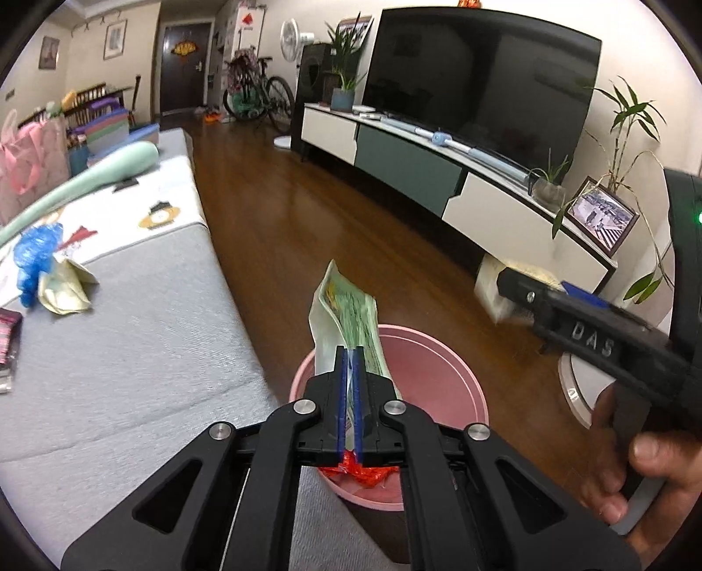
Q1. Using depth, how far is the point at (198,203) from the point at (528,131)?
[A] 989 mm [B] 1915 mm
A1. [A]

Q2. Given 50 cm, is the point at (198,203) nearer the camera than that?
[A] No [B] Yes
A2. [B]

